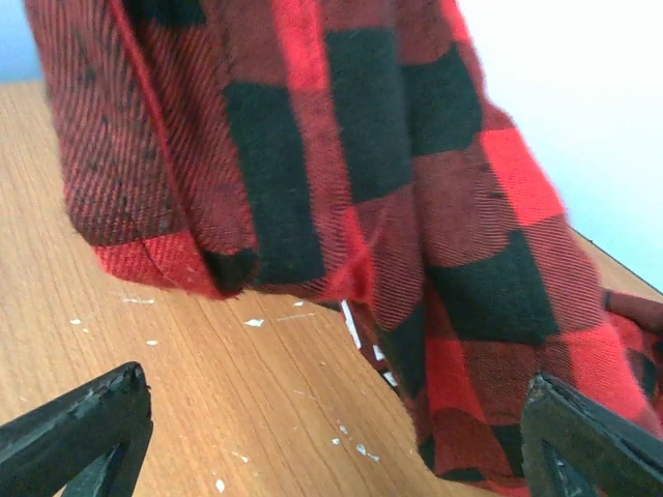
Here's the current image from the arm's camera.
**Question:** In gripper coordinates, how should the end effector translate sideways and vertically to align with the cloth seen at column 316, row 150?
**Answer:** 0.005 m left and 0.050 m up

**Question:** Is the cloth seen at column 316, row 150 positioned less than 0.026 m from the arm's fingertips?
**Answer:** no

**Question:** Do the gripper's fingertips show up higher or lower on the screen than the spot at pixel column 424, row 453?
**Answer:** higher

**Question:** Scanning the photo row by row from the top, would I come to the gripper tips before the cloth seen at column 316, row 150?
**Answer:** no

